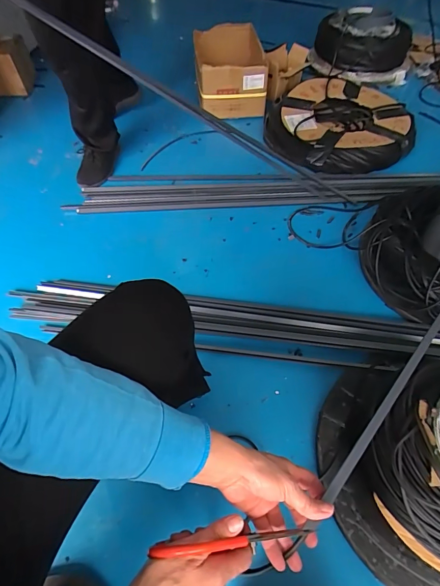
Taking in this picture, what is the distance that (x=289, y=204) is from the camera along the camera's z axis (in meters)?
1.154

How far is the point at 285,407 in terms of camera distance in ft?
2.583

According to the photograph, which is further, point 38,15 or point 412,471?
point 38,15

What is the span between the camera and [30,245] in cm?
108.0

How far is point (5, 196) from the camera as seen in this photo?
1223 mm

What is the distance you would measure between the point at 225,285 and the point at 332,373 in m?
0.368

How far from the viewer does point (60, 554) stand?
63.2cm

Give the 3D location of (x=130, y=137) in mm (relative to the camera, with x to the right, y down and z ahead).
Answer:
(-344, -600, 1367)

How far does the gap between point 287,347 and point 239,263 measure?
0.300 m

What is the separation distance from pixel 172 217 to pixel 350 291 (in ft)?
1.894

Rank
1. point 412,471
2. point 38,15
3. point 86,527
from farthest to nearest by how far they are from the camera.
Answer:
point 38,15
point 86,527
point 412,471

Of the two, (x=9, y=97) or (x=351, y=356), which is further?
(x=9, y=97)

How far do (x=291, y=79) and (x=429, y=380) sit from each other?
1.285m

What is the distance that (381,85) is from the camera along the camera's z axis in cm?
153.8

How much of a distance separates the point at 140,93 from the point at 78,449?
1295mm

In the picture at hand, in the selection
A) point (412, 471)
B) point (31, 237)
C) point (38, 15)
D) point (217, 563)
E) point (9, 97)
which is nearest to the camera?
point (217, 563)

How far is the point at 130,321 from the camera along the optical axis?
41.8cm

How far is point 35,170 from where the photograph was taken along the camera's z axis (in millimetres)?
1276

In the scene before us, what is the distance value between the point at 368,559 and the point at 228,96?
1.449m

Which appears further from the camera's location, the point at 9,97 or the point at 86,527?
the point at 9,97

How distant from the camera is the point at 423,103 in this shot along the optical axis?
1.525 metres

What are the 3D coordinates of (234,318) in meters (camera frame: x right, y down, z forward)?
(0.035, 0.065, 0.896)

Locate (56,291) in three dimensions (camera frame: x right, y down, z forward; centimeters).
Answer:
(-43.4, -0.3, 94.4)
